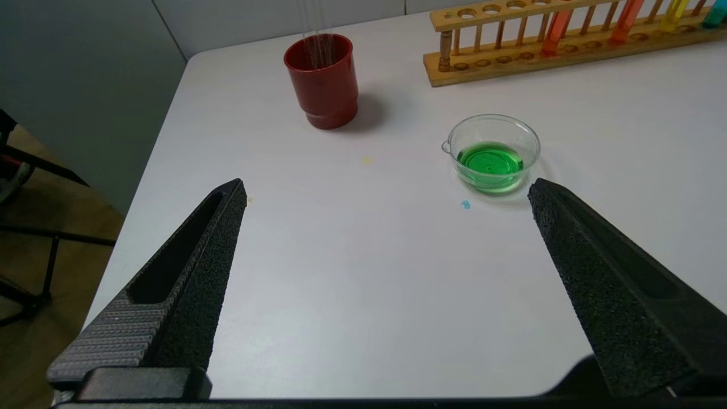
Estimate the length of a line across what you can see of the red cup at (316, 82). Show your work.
Real size ≈ 7.4 cm
Endpoints: (293, 85), (356, 78)
Apparent size = √((356 - 293)² + (85 - 78)²) = 63 px
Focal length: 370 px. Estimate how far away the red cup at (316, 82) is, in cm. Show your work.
Depth = focal length · real size / apparent size = 370 · 7.4 / 63 = 43.5 cm
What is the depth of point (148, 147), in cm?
86.0
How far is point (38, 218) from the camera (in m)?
1.593
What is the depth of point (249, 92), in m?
0.548
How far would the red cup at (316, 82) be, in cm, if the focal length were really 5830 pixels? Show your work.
Depth = focal length · real size / apparent size = 5830 · 7.4 / 63 = 684.8 cm
